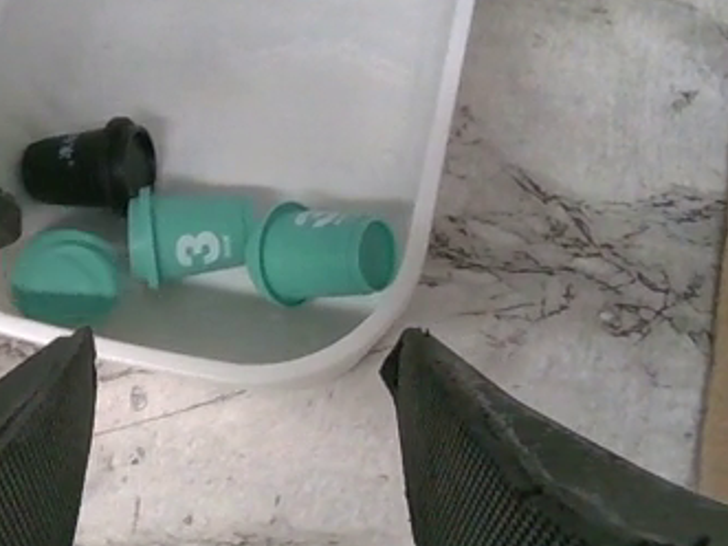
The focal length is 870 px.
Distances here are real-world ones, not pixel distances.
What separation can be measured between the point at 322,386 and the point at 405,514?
0.166ft

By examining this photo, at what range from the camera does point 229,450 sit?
0.295m

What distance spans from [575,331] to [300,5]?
172mm

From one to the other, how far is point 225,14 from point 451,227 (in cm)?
13.3

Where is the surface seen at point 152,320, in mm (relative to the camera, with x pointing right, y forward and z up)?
(-78, 311, -17)

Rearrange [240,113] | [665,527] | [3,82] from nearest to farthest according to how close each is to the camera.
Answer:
[665,527]
[3,82]
[240,113]

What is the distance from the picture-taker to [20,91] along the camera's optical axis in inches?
11.97

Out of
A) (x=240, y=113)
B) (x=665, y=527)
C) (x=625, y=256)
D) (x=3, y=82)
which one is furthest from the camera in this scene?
(x=240, y=113)

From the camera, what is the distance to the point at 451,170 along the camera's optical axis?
332 mm

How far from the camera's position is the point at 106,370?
0.305 meters

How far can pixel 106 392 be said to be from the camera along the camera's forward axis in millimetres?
302

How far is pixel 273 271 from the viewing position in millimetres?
284

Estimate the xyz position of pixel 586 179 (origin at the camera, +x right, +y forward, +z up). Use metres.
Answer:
(0.081, 0.329, 0.035)

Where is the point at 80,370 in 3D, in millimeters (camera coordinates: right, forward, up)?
(-44, 131, -15)

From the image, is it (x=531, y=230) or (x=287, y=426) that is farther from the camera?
(x=531, y=230)

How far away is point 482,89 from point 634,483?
272mm

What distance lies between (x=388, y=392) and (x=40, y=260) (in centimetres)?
12.7

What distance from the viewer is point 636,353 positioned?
0.306 meters

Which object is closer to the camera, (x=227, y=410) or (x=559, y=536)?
(x=559, y=536)

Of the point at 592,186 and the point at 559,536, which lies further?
the point at 592,186

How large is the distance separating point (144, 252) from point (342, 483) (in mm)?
102

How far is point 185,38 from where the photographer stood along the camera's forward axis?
354mm

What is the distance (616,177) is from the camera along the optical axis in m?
0.329
